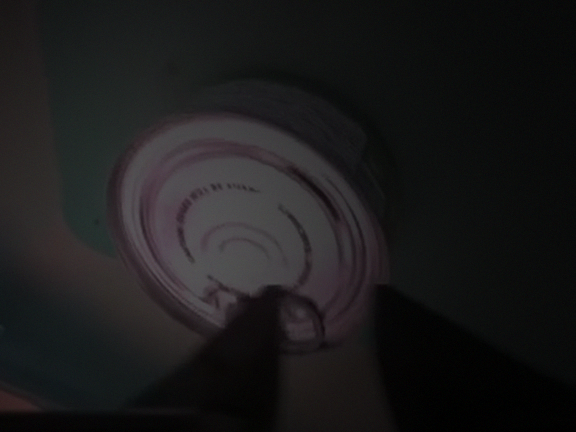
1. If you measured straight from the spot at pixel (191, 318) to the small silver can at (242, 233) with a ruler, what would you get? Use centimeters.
About 3.9 centimeters.
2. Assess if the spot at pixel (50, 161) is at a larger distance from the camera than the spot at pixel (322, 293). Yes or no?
Yes.
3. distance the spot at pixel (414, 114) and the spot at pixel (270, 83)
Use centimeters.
About 4.1 centimeters.
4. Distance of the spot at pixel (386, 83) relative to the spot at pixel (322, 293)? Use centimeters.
About 6.1 centimeters.
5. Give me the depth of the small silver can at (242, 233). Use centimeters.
About 13.2 centimeters.
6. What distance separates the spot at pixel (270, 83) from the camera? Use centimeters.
About 14.1 centimeters.
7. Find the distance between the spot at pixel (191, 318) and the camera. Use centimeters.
About 15.4 centimeters.
